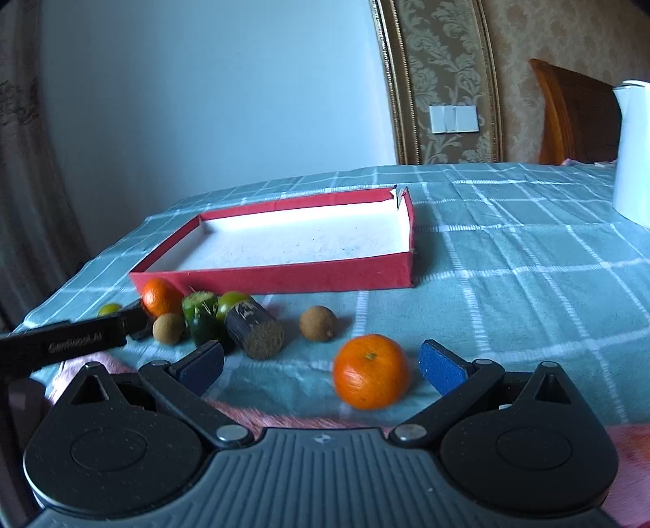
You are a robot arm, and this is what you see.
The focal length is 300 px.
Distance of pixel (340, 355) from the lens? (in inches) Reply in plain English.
6.5 inches or so.

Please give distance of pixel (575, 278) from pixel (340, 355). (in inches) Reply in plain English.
9.6 inches or so.

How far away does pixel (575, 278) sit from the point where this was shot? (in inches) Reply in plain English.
Depth: 8.6 inches.

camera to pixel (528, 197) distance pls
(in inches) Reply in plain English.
16.1 inches, roughly.

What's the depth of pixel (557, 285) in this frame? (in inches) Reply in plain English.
Somewhere near 8.5 inches.

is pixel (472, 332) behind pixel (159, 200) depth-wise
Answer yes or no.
No

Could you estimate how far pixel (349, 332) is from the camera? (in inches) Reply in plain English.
It's about 8.8 inches away.

